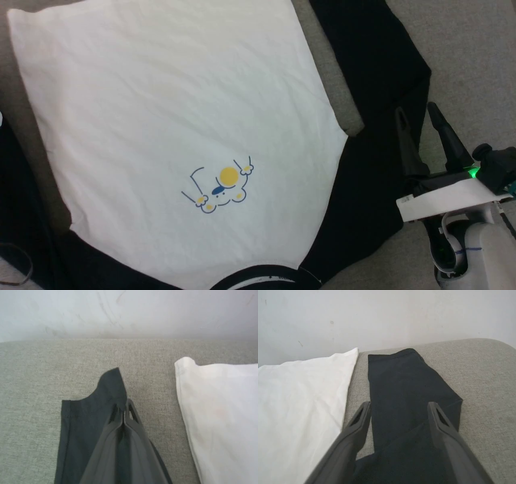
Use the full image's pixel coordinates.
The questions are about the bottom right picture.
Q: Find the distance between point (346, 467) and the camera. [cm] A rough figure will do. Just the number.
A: 7
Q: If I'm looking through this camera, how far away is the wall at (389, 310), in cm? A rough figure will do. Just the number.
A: 41
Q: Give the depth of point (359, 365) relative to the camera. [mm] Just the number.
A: 302
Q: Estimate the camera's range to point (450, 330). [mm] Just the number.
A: 439
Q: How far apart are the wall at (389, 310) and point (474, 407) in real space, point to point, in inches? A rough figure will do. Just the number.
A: 14
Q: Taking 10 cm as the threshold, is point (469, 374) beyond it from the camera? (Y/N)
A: Y.
